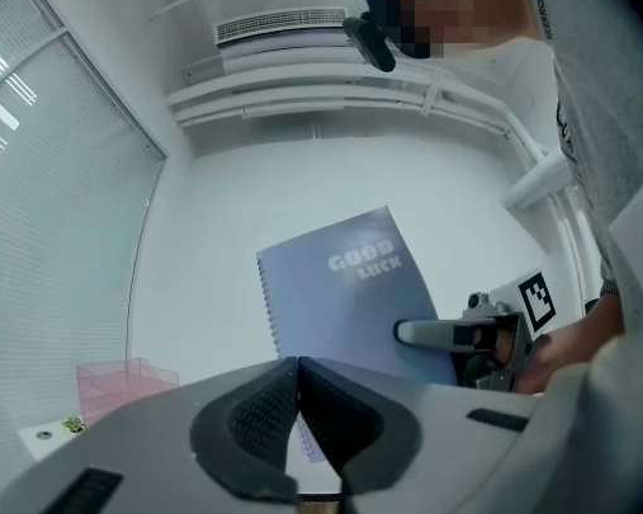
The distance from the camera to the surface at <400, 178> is 1.294 m.
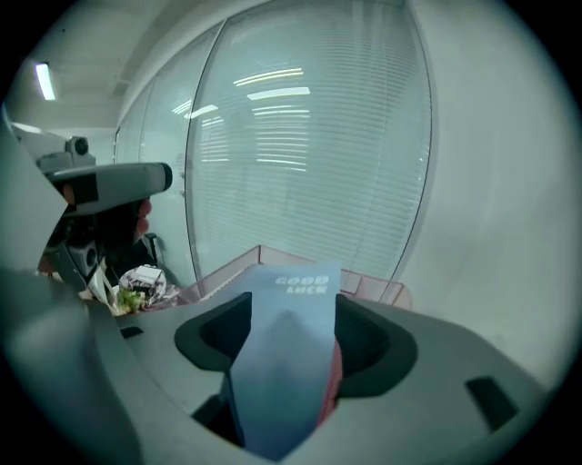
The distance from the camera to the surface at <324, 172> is 0.433 m.
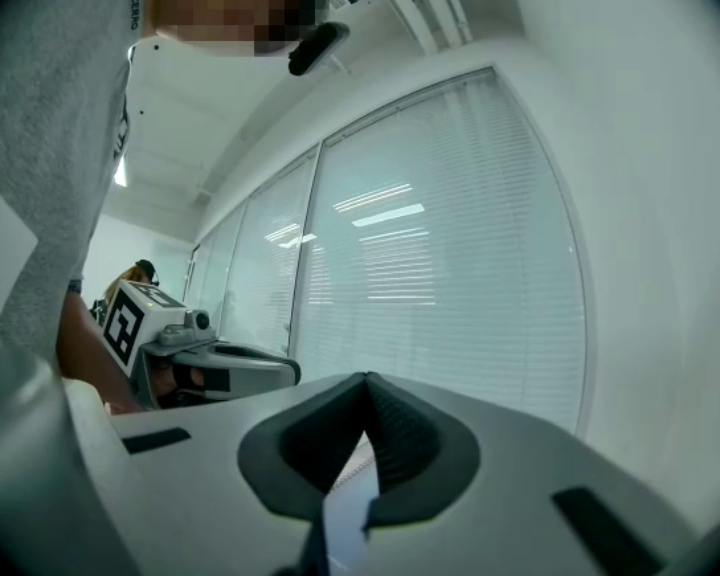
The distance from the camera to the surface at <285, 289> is 1.017 m.
